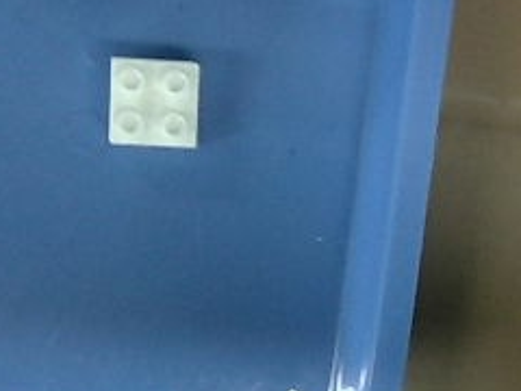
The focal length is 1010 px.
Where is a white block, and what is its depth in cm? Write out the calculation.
Location: (153, 90)
Edges: (152, 146), (156, 59)
Size in pixels = √((156 − 152)² + (146 − 59)²) = 87 px
Real size ≈ 3.2 cm
Distance = focal length × real size ÷ size in pixels = 1010 × 3.2 ÷ 87 = 37.1 cm
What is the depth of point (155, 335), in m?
0.404
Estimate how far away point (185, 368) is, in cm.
40.7
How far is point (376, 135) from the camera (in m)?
0.400
